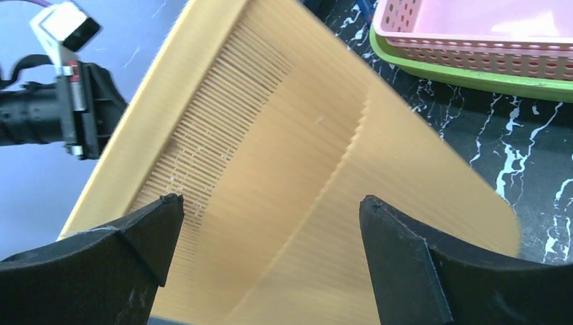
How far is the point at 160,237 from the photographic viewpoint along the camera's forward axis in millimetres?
122

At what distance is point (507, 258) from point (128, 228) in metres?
0.103

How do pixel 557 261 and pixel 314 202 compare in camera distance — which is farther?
pixel 557 261

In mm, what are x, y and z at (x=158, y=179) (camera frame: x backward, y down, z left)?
(-141, 8, 58)

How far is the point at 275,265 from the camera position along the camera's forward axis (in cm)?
16.6

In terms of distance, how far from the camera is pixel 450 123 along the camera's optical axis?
1.362ft

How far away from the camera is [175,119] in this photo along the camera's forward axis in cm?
13.4

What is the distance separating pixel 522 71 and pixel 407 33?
0.384 ft

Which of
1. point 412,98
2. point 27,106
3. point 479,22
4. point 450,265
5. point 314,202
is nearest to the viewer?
point 450,265

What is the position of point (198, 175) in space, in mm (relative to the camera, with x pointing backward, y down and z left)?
(-146, 6, 41)

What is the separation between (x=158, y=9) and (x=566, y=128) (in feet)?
2.493

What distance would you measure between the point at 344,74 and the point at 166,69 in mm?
81

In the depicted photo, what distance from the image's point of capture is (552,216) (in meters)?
0.330

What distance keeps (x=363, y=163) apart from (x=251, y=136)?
5.9 centimetres

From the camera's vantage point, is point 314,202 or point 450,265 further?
point 314,202

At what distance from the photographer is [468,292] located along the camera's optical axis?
6.2cm

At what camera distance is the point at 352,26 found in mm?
554

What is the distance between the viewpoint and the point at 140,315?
0.105 meters

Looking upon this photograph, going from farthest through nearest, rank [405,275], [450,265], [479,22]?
[479,22] > [405,275] > [450,265]

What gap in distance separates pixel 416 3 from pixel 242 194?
0.394 meters

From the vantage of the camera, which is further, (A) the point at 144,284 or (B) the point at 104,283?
(A) the point at 144,284

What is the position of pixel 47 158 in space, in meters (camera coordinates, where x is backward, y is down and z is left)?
(-0.651, -0.009, 0.498)

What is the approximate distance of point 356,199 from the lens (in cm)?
16.7
